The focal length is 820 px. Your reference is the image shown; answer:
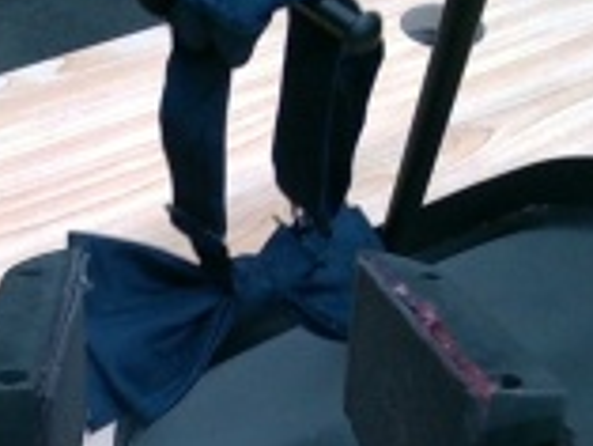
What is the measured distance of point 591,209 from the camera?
0.410 m

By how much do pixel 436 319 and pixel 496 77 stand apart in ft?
1.380

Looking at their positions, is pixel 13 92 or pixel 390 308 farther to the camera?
pixel 13 92

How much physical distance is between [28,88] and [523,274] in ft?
0.902

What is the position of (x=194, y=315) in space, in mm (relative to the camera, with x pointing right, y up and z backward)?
(-28, -25, -219)

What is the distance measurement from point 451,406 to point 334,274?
0.164 metres

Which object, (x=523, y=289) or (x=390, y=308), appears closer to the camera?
(x=390, y=308)

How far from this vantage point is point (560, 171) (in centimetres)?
39.4

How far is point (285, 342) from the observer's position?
1.113ft

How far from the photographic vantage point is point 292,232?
0.239 m

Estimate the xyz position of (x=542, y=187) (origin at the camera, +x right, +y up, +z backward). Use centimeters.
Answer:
(10.7, 1.5, -39.7)

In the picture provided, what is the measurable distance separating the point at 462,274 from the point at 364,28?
230 mm

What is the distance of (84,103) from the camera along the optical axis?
0.443 m

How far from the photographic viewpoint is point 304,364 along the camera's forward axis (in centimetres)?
33.3

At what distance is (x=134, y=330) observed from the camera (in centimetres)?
20.8

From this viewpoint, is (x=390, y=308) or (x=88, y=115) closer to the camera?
(x=390, y=308)

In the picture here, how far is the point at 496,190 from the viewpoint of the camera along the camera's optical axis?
1.263ft

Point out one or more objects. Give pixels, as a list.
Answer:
- dark blue cloth bow tie (171,319)
